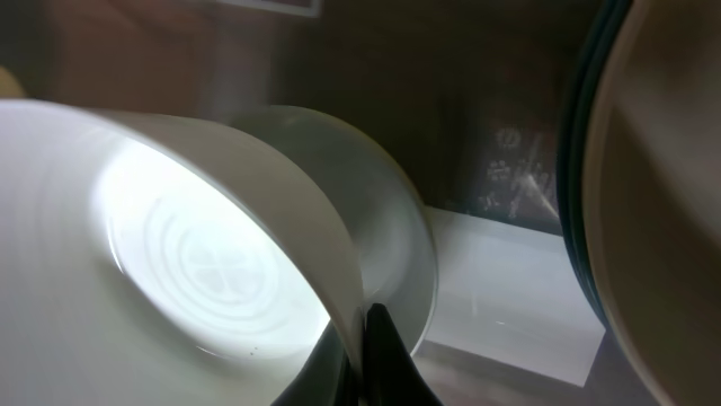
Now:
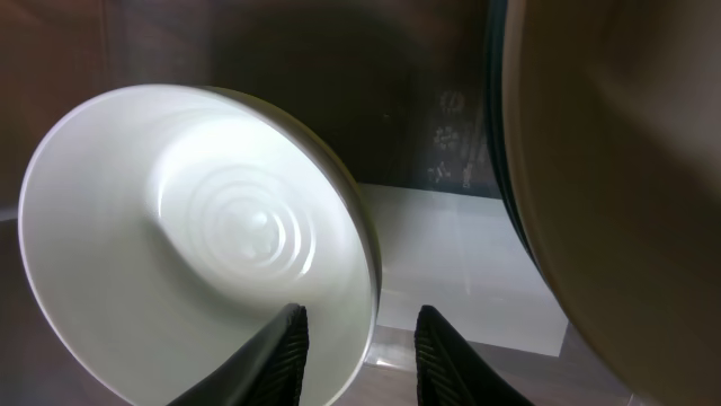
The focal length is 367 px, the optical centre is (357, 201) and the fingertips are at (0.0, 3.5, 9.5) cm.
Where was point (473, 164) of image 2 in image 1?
[521, 197]
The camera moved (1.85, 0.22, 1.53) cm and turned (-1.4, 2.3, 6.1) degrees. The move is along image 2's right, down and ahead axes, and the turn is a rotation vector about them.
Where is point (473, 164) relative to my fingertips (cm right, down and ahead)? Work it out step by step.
Same point in image 1: (521, 197)
Lens distortion: small
Without the rotation = (521, 197) rotated by (1.4, -2.3, -6.1) degrees = (502, 172)
Shift in x = 502 - 473 = 29 px
Pixels from centre = 502 - 357 = 145 px
Depth = (focal length * move right - pixels from centre * move ahead) / shift = (367 * 1.85 - 145 * 1.53) / 29 = (678.95 - 221.85) / 29 = 457.1 / 29 = 15.8 cm
Right of the camera = (x - centre x) * depth / focal length = (473 - 357) * 15.8 / 367 = 5.0 cm
Down from the camera = (y - centre y) * depth / focal length = (164 - 201) * 15.8 / 367 = -1.6 cm
Offset = (right, down, depth) - fingertips = (5.0, -1.6, 15.8) - (0.0, 3.5, 9.5) = (5.0, -5.1, 6.3) cm
Between the fingers? no
